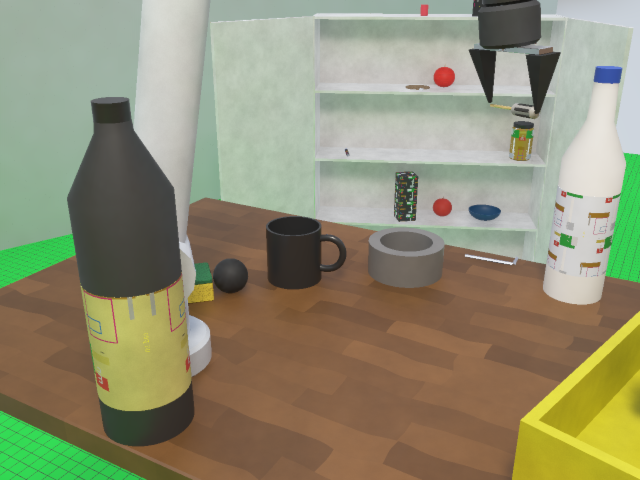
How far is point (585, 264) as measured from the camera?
2.719ft

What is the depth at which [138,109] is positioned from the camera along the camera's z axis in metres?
0.607

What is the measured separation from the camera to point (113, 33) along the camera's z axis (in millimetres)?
3043

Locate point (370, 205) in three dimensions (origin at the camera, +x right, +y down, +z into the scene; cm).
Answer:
(21.6, -14.8, 274.8)

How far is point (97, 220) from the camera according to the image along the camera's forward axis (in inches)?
20.09

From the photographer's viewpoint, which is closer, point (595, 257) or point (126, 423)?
point (126, 423)

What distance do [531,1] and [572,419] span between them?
0.416m

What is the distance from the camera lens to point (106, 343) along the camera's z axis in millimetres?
556

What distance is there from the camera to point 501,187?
104.67 inches

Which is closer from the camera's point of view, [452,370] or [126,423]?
[126,423]

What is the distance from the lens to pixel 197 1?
57.3 cm

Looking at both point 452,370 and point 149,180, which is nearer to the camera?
point 149,180

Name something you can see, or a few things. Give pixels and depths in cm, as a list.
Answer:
- ball (230, 275): 85.4 cm

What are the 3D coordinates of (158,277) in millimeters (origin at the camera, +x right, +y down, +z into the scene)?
(-137, 32, 544)

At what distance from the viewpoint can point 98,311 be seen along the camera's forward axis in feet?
1.791

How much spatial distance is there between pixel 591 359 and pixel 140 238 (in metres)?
0.419

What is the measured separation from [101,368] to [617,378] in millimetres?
503

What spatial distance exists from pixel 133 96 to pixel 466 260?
260.6 cm
